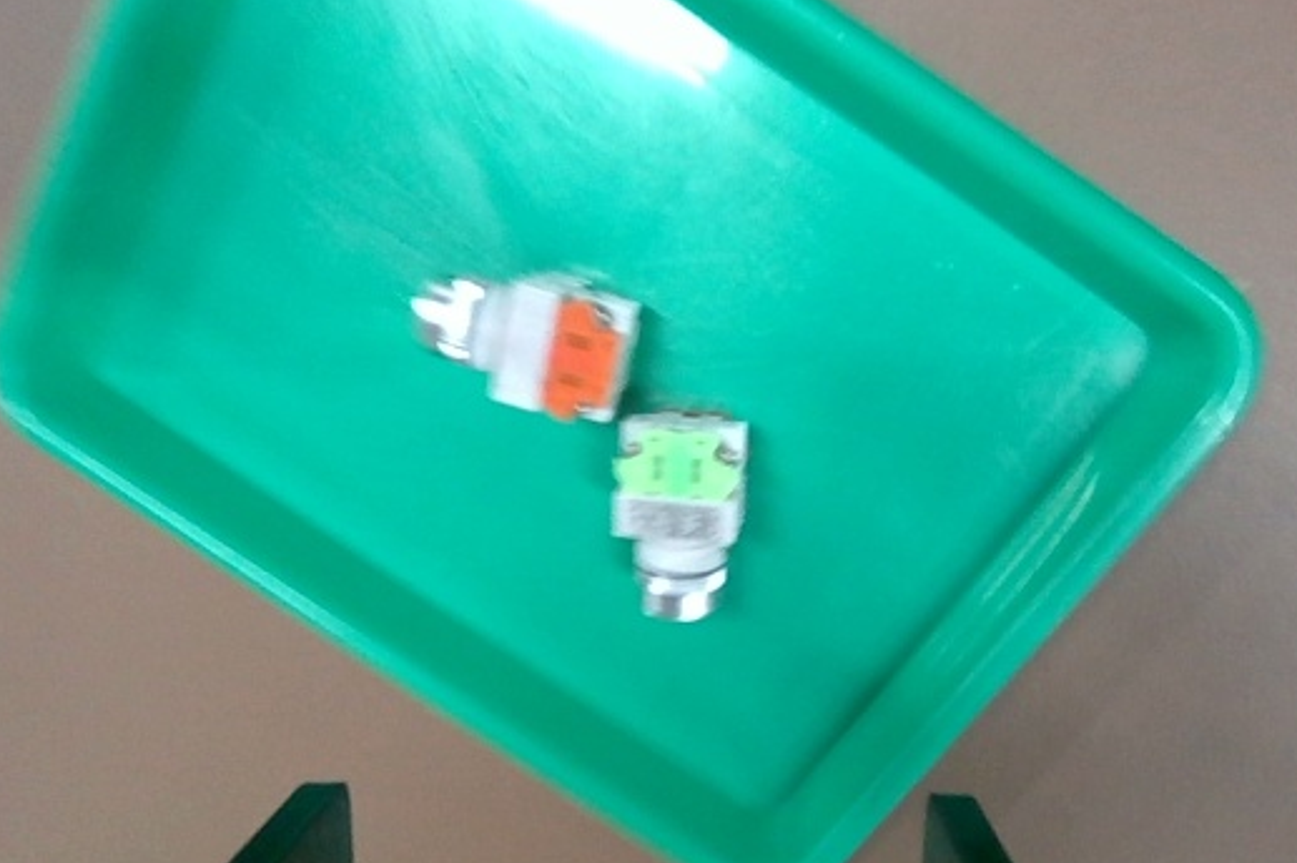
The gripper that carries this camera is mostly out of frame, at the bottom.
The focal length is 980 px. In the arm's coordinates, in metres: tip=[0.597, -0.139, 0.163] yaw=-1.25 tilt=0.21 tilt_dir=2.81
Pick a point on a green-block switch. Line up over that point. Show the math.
Green-block switch: at (676, 497)
Where the gripper would land: (726, 563)
Offset right in the picture ~ -0.014 m
Offset up in the picture ~ 0.024 m
Picture right, in the arm's axes = (cos(yaw), sin(yaw)) = (cos(-1.25), sin(-1.25)) = (0.315, -0.949)
Picture up, in the arm's axes = (-sin(yaw), cos(yaw)) = (0.949, 0.315)
Move = offset right * picture right + offset up * picture up = -0.014 * (0.315, -0.949) + 0.024 * (0.949, 0.315) = (0.018, 0.021) m
New position = tip + move = (0.597, -0.139) + (0.018, 0.021) = (0.615, -0.118) m
Distance to move = sqrt(0.018**2 + 0.021**2) = 0.028 m
Lined up before moving (within 0.02 m)? 0.028 >= 0.02, so no
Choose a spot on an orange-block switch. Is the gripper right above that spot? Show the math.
Orange-block switch: at (538, 342)
Where the gripper would land: (726, 563)
Offset right in the picture ~ -0.054 m
Offset up in the picture ~ 0.070 m
Picture right, in the arm's axes = (cos(yaw), sin(yaw)) = (cos(-1.25), sin(-1.25)) = (0.315, -0.949)
Picture up, in the arm's axes = (-sin(yaw), cos(yaw)) = (0.949, 0.315)
Move = offset right * picture right + offset up * picture up = -0.054 * (0.315, -0.949) + 0.070 * (0.949, 0.315) = (0.049, 0.073) m
New position = tip + move = (0.597, -0.139) + (0.049, 0.073) = (0.646, -0.066) m
Distance to move = sqrt(0.049**2 + 0.073**2) = 0.088 m
Lined up (within 0.02 m)? 0.088 >= 0.02, so no
